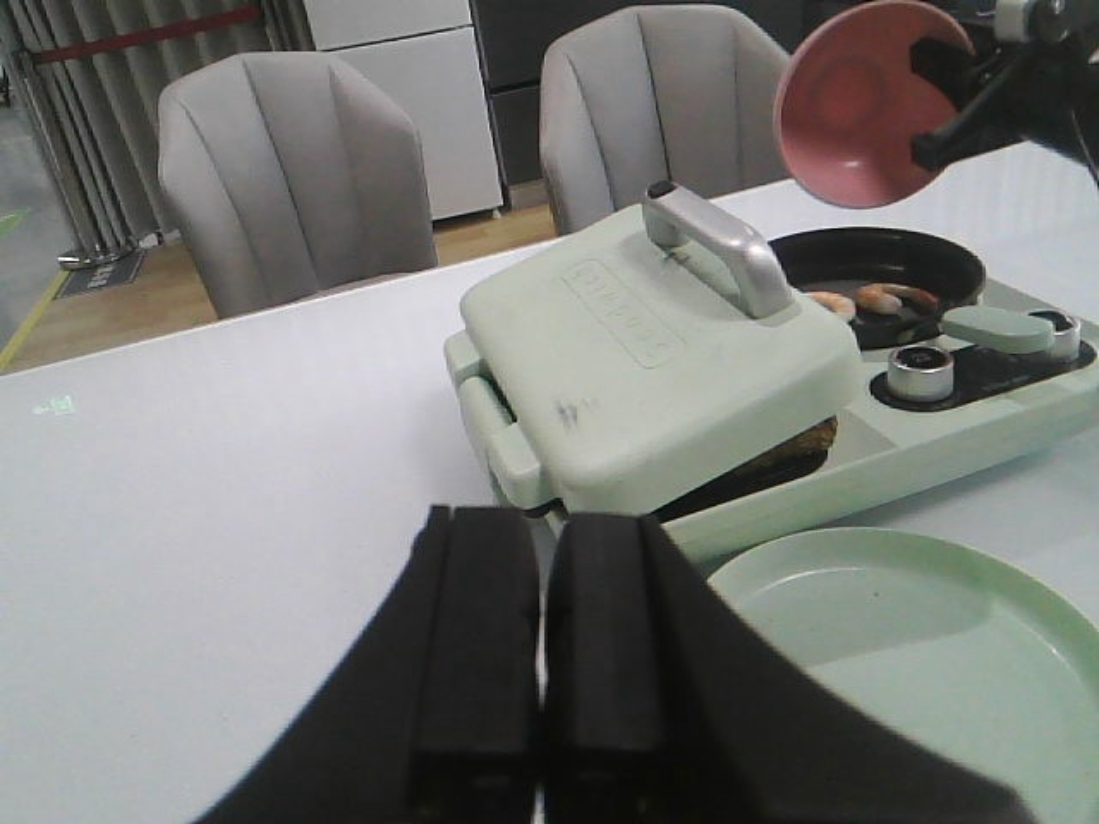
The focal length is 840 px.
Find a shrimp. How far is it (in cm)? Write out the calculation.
Location: (883, 299)
Edge pixels: (856, 298), (938, 298)
Size in pixels = 938 - 856 = 82 px
Actual size ≈ 5.3 cm
Depth = focal length × actual size / size in pixels = 840 × 5.3 / 82 = 54.3 cm
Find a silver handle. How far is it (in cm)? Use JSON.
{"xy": [677, 215], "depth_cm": 48.0}
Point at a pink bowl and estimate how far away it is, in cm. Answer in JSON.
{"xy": [852, 103], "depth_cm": 59.6}
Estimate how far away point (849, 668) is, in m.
0.384
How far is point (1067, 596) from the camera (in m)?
0.408
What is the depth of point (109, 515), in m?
0.588
